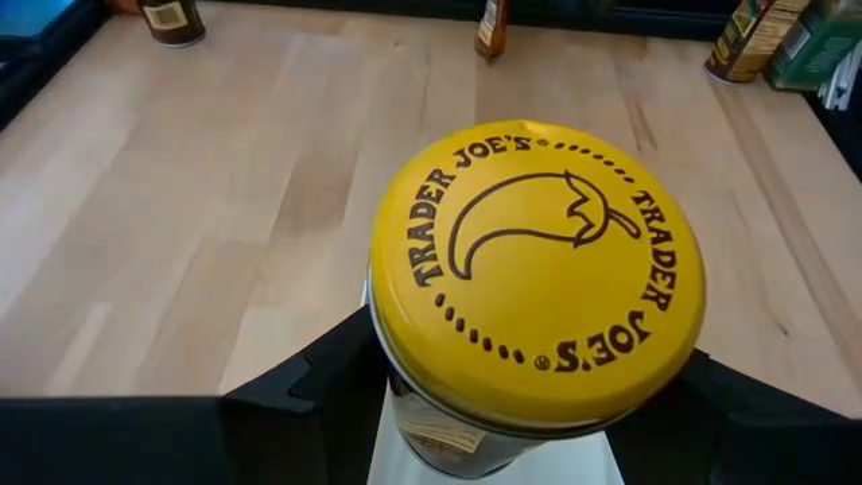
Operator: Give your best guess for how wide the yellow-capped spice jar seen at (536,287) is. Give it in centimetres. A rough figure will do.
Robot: 5 cm or so.
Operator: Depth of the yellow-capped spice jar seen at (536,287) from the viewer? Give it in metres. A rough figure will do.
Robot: About 0.06 m from the camera.
